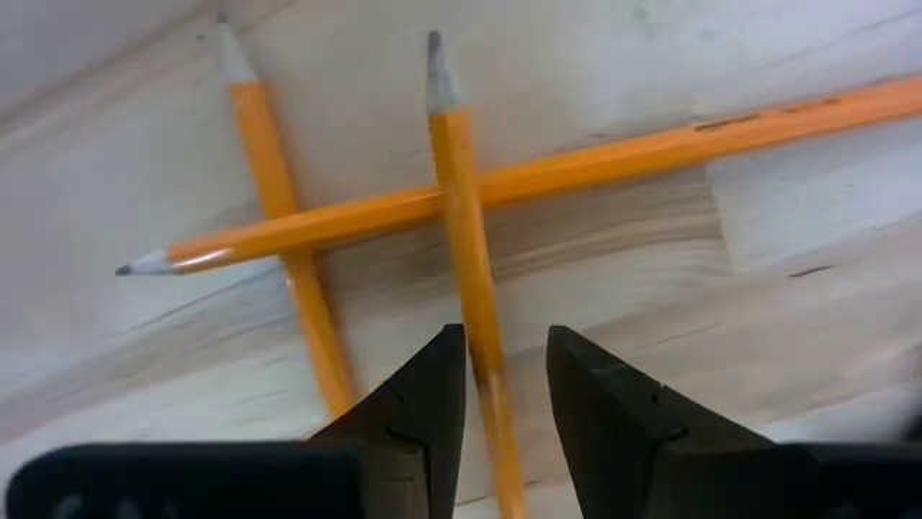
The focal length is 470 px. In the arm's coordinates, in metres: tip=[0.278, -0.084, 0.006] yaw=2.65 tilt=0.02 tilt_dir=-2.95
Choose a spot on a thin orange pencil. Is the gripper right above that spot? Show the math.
Thin orange pencil: at (248, 92)
Spot straight below the gripper: (508, 345)
Error right in the image ≈ -0.055 m
Error up in the image ≈ 0.057 m
Image right, in the arm's axes = (cos(yaw), sin(yaw)) = (cos(2.65), sin(2.65)) = (-0.882, 0.472)
Image up, in the arm's axes = (-sin(yaw), cos(yaw)) = (-0.472, -0.882)
Move = error right · image right + error up · image up = -0.055 · (-0.882, 0.472) + 0.057 · (-0.472, -0.882) = (0.022, -0.076) m
Goal = tip + move = (0.278, -0.084) + (0.022, -0.076) = (0.300, -0.160) m
Length of the move = √(0.022² + (-0.076)²) = 0.079 m
Lined up (within 0.02 m)? 0.079 ≥ 0.02, so no
